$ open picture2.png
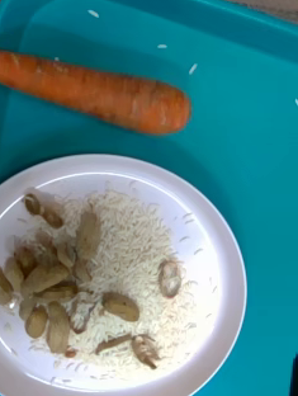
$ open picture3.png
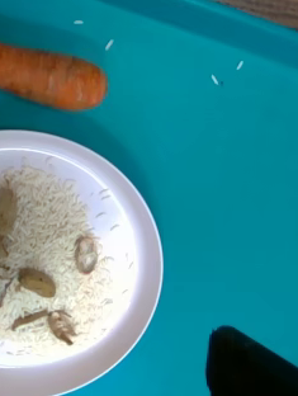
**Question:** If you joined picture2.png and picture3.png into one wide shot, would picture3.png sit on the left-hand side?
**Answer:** no

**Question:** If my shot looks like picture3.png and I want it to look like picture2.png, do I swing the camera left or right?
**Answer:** left

